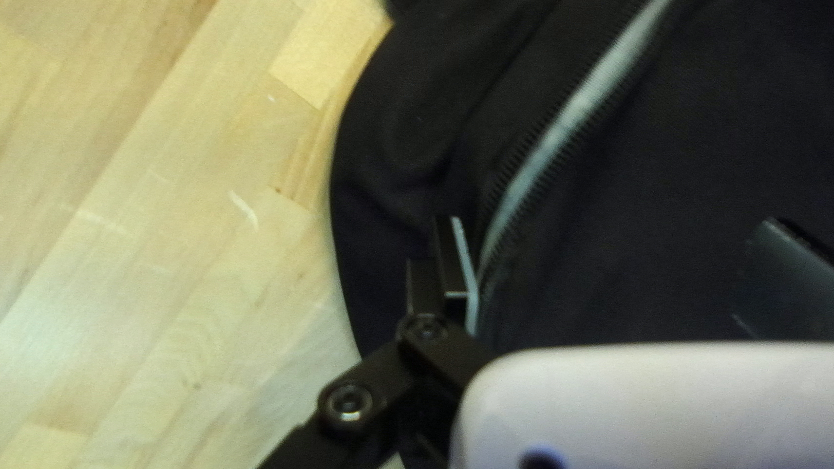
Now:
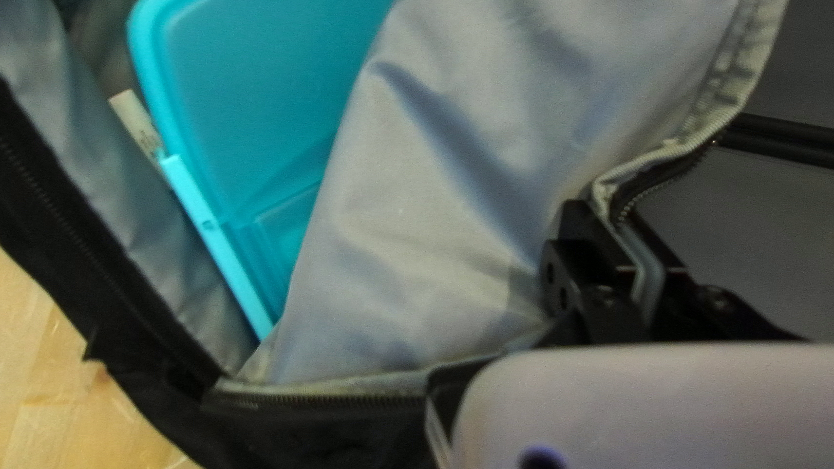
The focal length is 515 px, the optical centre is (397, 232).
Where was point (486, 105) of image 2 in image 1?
out of view
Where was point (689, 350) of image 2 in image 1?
on the gripper
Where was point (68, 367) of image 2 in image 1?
hidden
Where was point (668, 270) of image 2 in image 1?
on the gripper
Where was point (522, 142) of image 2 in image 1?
out of view
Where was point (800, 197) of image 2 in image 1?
out of view
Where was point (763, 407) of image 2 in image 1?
on the gripper
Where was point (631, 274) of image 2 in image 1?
on the gripper
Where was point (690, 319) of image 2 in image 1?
on the gripper
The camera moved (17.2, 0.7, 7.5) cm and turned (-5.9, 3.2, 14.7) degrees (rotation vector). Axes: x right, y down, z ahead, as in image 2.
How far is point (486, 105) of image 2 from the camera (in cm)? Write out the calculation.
Same point in image 1: out of view, so can't triangulate
Estimated depth ≈ 15.2 cm
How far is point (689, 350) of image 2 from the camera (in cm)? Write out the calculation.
Same point in image 1: it moves with the camera, so can't triangulate
Estimated depth ≈ 8.1 cm
